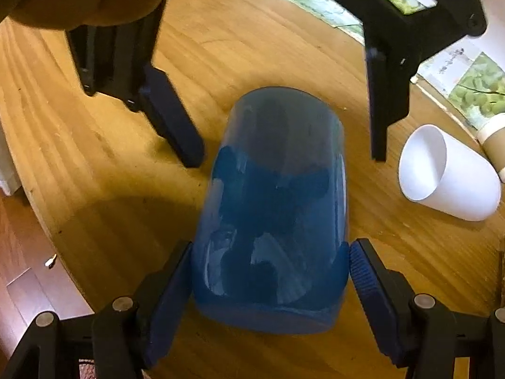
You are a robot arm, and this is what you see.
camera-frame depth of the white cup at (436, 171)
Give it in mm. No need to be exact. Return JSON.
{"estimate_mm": 195}
